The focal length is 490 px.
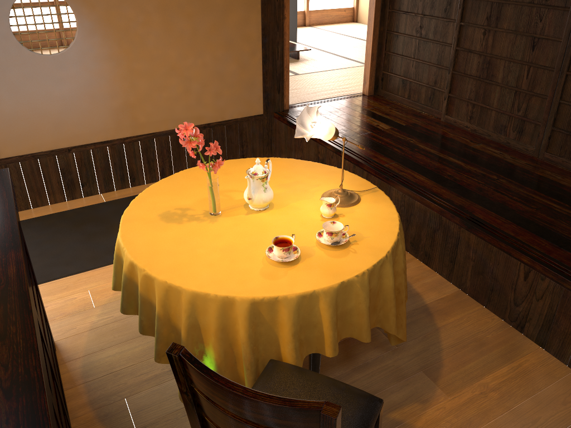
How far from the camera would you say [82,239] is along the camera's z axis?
135 inches

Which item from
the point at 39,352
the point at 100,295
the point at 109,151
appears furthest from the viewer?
the point at 109,151

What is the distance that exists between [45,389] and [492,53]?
372cm

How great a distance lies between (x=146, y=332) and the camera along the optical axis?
6.79ft

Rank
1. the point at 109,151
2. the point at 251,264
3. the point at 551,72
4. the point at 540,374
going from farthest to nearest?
1. the point at 109,151
2. the point at 551,72
3. the point at 540,374
4. the point at 251,264

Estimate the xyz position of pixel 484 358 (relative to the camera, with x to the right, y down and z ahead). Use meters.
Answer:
(0.99, 0.79, 2.46)

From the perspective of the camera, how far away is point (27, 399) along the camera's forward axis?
3.47 feet

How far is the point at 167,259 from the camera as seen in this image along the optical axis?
78.9 inches

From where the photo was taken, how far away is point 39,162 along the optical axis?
3.70 metres

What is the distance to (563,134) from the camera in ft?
11.2

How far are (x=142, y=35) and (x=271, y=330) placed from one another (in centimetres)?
272

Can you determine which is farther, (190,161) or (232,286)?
(190,161)

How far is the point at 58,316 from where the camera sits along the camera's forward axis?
2.73 m

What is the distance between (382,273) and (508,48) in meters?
2.44

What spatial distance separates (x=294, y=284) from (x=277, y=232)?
15.0 inches

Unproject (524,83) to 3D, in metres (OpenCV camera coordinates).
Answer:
(1.73, -0.84, 3.57)

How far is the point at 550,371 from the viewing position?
7.82ft

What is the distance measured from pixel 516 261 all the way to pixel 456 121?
1.93 meters

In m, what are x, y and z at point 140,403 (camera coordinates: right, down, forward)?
(-0.65, 0.91, 2.21)

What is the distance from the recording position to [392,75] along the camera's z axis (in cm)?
481

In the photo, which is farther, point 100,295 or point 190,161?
point 190,161

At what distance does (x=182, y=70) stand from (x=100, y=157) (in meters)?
0.95

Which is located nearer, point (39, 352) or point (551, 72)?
point (39, 352)
